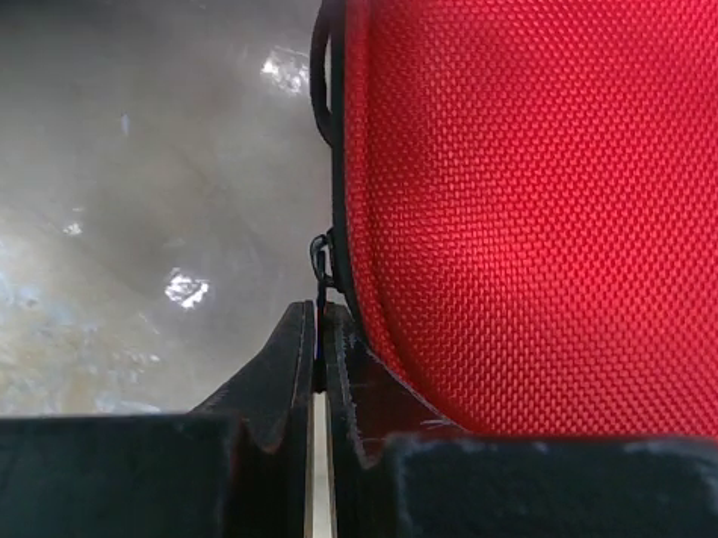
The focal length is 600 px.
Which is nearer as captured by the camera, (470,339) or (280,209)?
(470,339)

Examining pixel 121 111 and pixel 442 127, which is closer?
pixel 442 127

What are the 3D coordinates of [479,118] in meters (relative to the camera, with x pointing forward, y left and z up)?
(0.117, -0.024, 0.030)

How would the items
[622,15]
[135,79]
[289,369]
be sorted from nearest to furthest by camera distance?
[289,369] < [622,15] < [135,79]

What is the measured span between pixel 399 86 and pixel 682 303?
7.3 centimetres

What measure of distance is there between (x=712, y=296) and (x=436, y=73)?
7.4 cm

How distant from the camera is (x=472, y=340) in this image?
113mm

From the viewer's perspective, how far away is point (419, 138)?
0.12 m

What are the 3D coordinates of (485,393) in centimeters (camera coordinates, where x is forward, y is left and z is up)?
(11.1, -2.3, -2.3)

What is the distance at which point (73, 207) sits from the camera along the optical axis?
0.20 meters

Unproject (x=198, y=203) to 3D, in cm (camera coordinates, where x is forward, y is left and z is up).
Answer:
(20.5, 5.6, 2.3)

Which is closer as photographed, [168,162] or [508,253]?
[508,253]

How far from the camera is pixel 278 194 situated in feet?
0.68

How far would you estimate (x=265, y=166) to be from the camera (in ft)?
0.67

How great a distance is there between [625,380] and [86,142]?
0.18 meters

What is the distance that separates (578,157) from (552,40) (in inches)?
0.95

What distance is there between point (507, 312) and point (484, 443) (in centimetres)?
8.3

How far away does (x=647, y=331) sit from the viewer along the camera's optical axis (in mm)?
124

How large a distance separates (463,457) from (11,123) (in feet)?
0.72

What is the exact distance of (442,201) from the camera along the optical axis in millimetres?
113

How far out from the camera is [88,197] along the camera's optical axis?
0.20 metres

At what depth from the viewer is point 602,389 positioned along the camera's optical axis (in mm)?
118

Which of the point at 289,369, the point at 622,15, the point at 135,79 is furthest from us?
the point at 135,79
